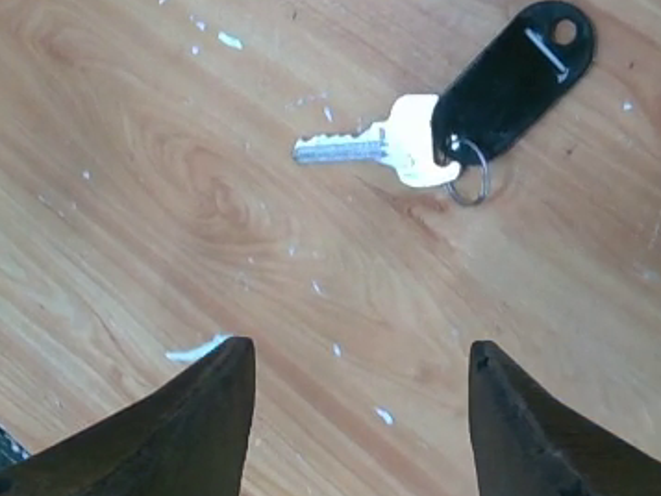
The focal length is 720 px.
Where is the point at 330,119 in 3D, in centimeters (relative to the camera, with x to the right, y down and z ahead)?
(0.0, -3.7, 21.1)

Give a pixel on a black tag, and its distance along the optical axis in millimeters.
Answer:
[517, 71], 179 millimeters

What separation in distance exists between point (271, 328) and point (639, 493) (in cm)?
18.1

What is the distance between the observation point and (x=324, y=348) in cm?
23.4

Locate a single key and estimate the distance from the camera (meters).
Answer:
(369,148), 0.206 meters

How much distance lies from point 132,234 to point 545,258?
14.4 cm

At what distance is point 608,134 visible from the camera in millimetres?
175

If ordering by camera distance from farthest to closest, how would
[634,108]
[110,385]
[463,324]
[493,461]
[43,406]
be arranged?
[43,406] → [110,385] → [463,324] → [634,108] → [493,461]

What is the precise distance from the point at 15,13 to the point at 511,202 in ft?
0.597

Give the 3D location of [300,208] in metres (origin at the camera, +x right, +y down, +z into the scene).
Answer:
(-0.009, -0.012, 0.224)

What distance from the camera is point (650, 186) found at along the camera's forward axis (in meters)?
0.174

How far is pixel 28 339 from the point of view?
11.91 inches

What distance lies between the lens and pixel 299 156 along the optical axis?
0.217 metres

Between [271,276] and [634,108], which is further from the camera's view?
[271,276]

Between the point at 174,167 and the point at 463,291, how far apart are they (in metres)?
0.104

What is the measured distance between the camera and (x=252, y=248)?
9.32 inches

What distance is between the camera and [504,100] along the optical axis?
0.596ft

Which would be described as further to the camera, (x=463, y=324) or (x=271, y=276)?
(x=271, y=276)

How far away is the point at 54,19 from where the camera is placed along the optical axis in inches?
9.79
